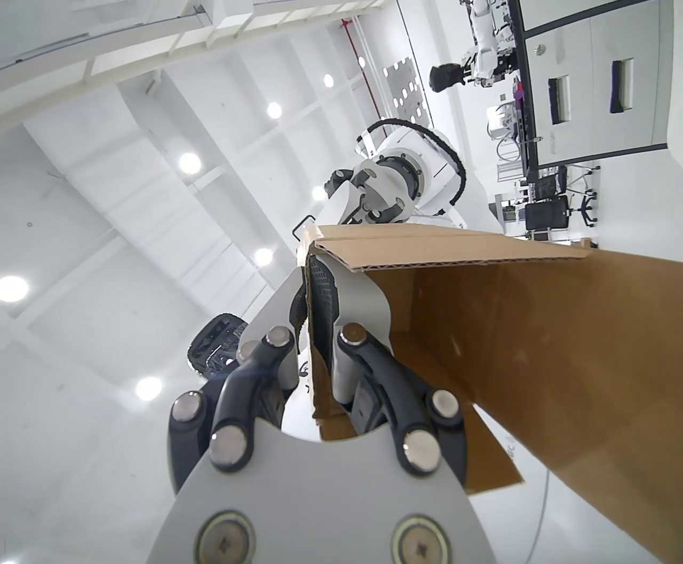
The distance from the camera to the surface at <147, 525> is 4.07 meters.
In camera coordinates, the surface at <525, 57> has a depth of 0.59 meters.
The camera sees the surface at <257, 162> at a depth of 4.90 meters.
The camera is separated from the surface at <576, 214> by 4.53 meters.
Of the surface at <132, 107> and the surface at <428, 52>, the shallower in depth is the surface at <132, 107>.
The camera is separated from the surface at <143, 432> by 4.57 meters.
